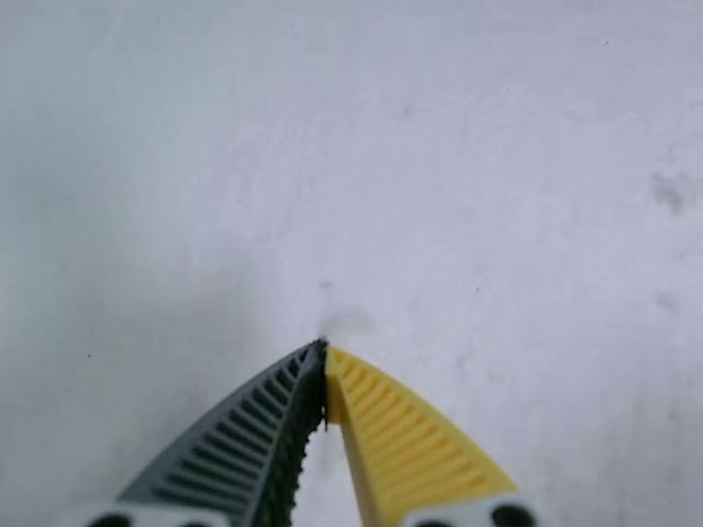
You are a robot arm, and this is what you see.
(1) Distance, the surface at (391, 383) to the surface at (60, 99)?
Solution: Estimated: 19.1 cm.
(2) What depth would a depth sensor at the camera report for the surface at (385, 144)?
Solution: Approximately 21.2 cm.
(3) Let me know the depth of the surface at (536, 376).
Solution: Around 18.0 cm.
